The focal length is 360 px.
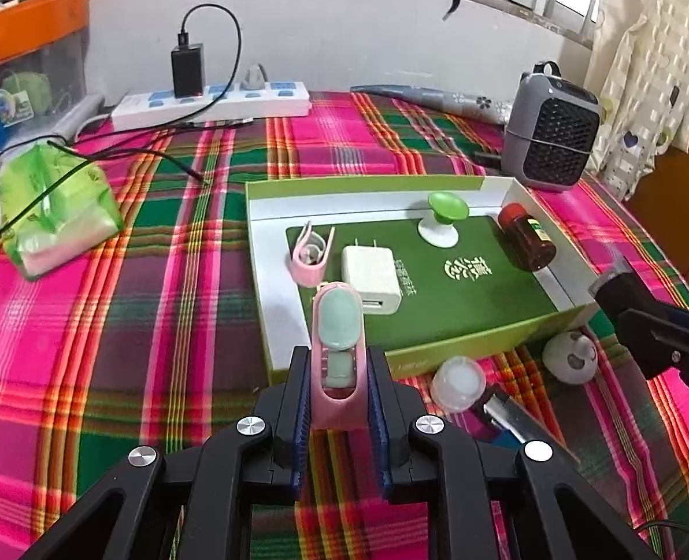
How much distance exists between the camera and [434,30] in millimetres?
548

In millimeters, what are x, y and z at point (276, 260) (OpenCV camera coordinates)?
(-46, -13, 235)

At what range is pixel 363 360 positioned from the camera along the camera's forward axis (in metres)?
0.111

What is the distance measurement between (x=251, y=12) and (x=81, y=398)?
0.613m

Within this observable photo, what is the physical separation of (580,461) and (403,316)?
150 mm

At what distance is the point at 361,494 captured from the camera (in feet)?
0.478

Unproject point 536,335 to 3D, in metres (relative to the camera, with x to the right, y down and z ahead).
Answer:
(0.124, 0.037, 0.204)

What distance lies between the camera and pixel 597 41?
0.471 metres

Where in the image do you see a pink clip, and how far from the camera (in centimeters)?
(337,340), 11.4 centimeters

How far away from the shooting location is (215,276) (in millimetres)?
221

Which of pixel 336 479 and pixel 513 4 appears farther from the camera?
pixel 513 4

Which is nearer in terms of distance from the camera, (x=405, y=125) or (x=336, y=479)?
(x=336, y=479)

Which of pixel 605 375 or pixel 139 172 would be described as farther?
pixel 139 172

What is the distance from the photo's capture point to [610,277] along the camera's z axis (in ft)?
0.477

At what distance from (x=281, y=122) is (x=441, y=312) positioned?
30.2cm

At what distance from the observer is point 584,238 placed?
0.310 metres

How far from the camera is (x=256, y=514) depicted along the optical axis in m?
0.132

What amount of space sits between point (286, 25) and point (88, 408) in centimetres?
62.5
